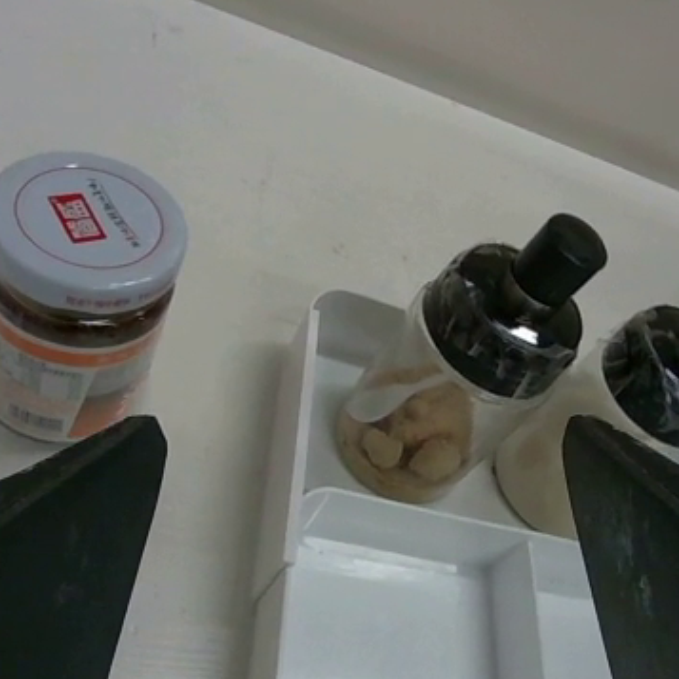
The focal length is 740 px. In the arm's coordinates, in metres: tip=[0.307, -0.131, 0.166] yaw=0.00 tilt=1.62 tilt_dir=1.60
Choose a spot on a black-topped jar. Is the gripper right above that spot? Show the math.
Black-topped jar: at (493, 331)
Spot straight below the gripper: (180, 677)
Offset right in the picture ~ 0.065 m
Offset up in the picture ~ 0.091 m
Picture right, in the arm's axes = (cos(yaw), sin(yaw)) = (cos(0.00), sin(0.00)) = (1.000, 0.000)
Picture up, in the arm's axes = (-sin(yaw), cos(yaw)) = (0.000, 1.000)
Move = offset right * picture right + offset up * picture up = 0.065 * (1.000, 0.000) + 0.091 * (0.000, 1.000) = (0.065, 0.091) m
Goal = tip + move = (0.307, -0.131) + (0.065, 0.091) = (0.372, -0.040) m
Distance to move = sqrt(0.065**2 + 0.091**2) = 0.112 m
Lined up (within 0.02 m)? 0.112 >= 0.02, so no
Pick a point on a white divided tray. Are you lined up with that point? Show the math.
White divided tray: at (428, 659)
Spot straight below the gripper: (180, 677)
Offset right in the picture ~ 0.093 m
Offset up in the picture ~ 0.020 m
Picture right, in the arm's axes = (cos(yaw), sin(yaw)) = (cos(0.00), sin(0.00)) = (1.000, 0.000)
Picture up, in the arm's axes = (-sin(yaw), cos(yaw)) = (0.000, 1.000)
Move = offset right * picture right + offset up * picture up = 0.093 * (1.000, 0.000) + 0.020 * (0.000, 1.000) = (0.093, 0.020) m
Goal = tip + move = (0.307, -0.131) + (0.093, 0.020) = (0.400, -0.111) m
Distance to move = sqrt(0.093**2 + 0.020**2) = 0.095 m
Lined up (within 0.02 m)? 0.095 >= 0.02, so no
